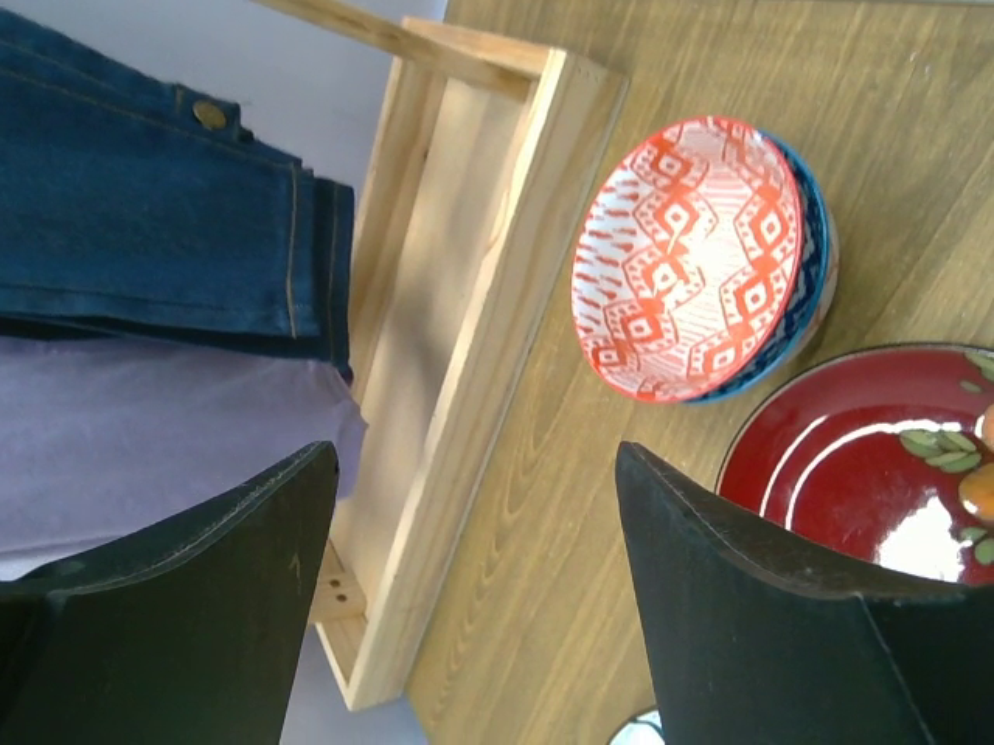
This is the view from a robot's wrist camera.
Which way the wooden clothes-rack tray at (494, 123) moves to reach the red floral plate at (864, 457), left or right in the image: right.
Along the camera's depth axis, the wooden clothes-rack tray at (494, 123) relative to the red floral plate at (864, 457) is farther.
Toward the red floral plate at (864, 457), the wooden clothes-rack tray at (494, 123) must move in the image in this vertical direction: down.
